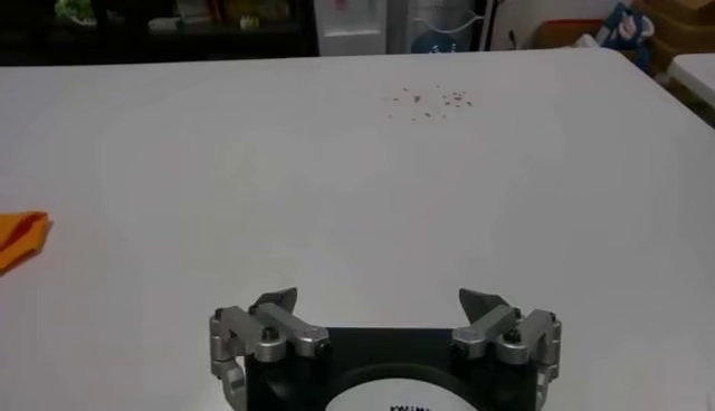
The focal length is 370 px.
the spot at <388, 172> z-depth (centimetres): 40.0
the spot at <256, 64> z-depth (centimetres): 59.6
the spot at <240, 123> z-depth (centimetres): 47.7
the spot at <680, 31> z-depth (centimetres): 154.0
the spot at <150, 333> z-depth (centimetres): 28.0
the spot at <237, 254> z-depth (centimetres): 33.0
